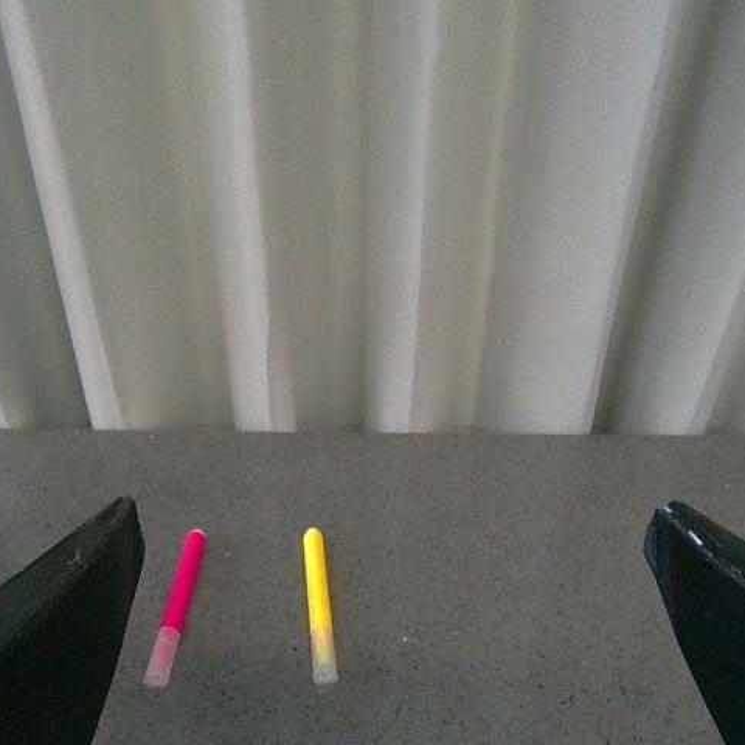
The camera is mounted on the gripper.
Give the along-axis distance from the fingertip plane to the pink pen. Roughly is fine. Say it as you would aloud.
Twenty-one centimetres.
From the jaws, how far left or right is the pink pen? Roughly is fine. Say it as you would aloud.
Twelve centimetres to the left.
